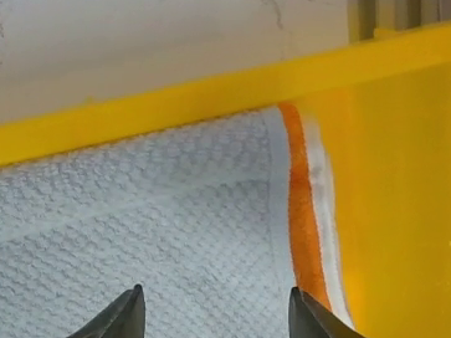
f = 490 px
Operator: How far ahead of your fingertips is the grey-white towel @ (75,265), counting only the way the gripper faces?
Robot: 0.019m
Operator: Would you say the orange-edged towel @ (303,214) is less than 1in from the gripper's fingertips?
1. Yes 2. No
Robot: 2.
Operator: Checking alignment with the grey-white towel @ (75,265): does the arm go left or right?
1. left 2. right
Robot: 1.
